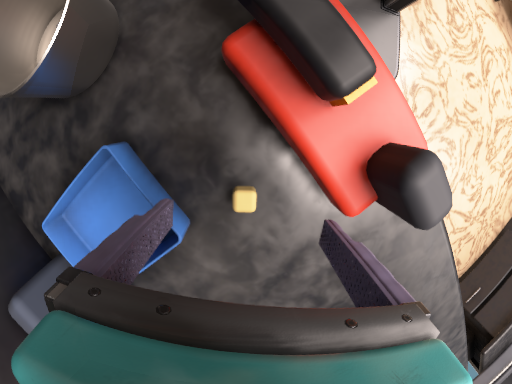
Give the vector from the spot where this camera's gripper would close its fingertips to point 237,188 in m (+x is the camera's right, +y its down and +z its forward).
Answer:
(-0.014, -0.030, 0.062)

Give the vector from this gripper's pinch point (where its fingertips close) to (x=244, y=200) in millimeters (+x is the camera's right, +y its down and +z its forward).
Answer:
(-6, -17, 56)

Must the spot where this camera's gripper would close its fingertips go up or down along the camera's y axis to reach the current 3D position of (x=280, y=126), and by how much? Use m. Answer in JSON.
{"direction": "up", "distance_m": 0.087}

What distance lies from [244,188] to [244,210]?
2.4cm

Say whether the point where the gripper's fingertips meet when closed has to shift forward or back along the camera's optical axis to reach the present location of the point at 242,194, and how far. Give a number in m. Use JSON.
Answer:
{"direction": "forward", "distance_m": 0.054}

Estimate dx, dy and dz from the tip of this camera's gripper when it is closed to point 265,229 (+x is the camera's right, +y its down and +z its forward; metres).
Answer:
(0.018, 0.020, 0.095)

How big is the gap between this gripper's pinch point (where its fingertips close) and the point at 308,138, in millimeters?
91

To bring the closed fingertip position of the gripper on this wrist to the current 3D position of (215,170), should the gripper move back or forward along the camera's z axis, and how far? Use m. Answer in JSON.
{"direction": "forward", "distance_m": 0.071}

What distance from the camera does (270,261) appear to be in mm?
314

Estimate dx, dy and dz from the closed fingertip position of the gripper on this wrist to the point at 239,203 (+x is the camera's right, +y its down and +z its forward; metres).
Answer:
(-0.011, -0.014, 0.056)

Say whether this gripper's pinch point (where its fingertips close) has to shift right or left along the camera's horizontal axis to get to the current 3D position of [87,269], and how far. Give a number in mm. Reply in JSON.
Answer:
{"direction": "left", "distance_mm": 66}

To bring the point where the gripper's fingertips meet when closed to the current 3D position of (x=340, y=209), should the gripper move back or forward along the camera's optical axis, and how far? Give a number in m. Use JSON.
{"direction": "forward", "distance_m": 0.037}

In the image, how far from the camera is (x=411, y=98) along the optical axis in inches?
45.51

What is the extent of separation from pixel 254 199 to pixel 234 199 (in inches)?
0.84

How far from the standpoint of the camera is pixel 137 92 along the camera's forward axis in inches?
9.73

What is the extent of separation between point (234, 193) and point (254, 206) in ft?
0.085

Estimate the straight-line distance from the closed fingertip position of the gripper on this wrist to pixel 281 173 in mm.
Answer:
97

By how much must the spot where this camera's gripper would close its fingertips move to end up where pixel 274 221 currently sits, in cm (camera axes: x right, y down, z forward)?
(2.9, 0.9, 9.2)

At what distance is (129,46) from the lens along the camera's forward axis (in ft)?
0.756

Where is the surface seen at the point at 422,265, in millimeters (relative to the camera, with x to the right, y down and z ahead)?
(280, 124, 338)
